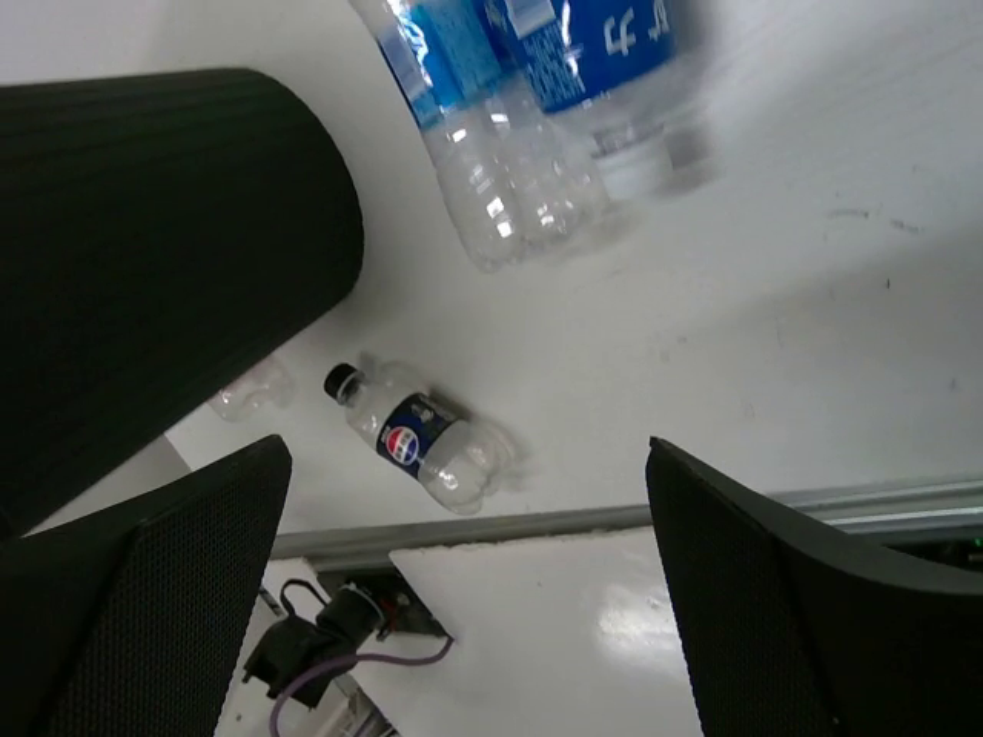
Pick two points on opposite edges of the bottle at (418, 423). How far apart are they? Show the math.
True size ~ 5.4 cm
Edge pixels: (389, 460), (435, 403)
Apparent size = sqrt((435 - 389)**2 + (460 - 403)**2) = 73 px
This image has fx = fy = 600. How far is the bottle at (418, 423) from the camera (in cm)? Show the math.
Depth = focal length * true size / apparent size = 600 * 5.4 / 73 = 44.4 cm
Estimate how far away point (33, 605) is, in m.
0.065
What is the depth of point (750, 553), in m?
0.090
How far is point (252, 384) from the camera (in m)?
0.575
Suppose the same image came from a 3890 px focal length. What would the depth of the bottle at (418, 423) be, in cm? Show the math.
Depth = focal length * true size / apparent size = 3890 * 5.4 / 73 = 287.8 cm
